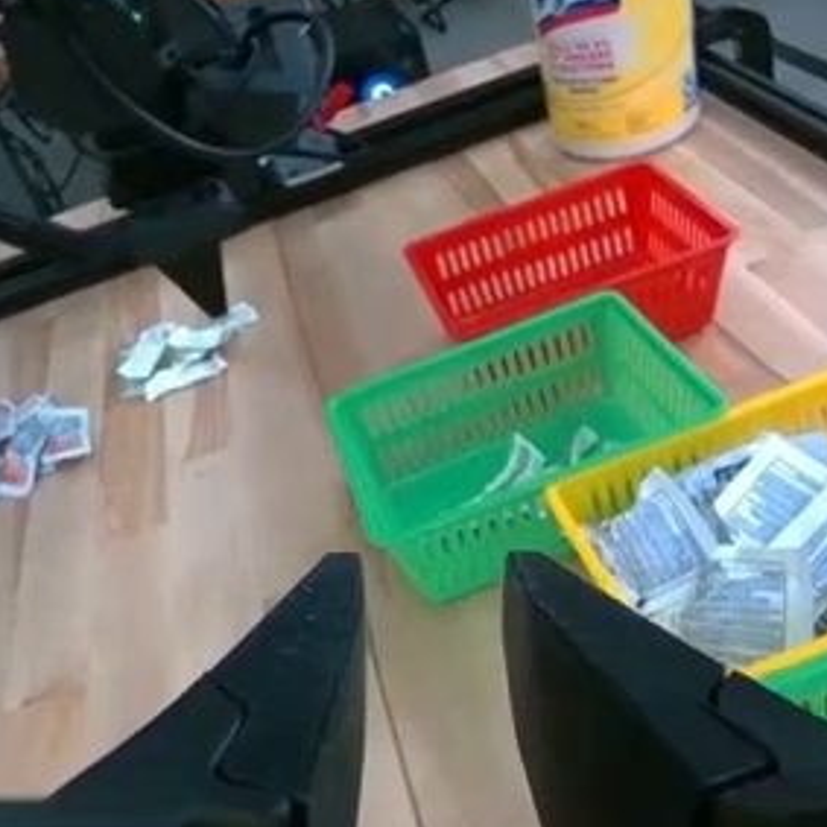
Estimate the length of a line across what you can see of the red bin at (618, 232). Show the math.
Physical size ≈ 17.5 cm
Edges: (407, 253), (726, 248)
Apparent size = √((726 − 407)² + (253 − 248)²) = 319 px
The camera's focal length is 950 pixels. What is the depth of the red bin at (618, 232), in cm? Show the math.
Distance = focal length × physical size / apparent size = 950 × 17.5 / 319 = 52.1 cm
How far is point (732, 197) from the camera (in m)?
0.60
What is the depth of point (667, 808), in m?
0.07
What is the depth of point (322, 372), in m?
0.58
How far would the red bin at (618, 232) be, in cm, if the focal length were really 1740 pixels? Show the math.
Distance = focal length × physical size / apparent size = 1740 × 17.5 / 319 = 95.5 cm
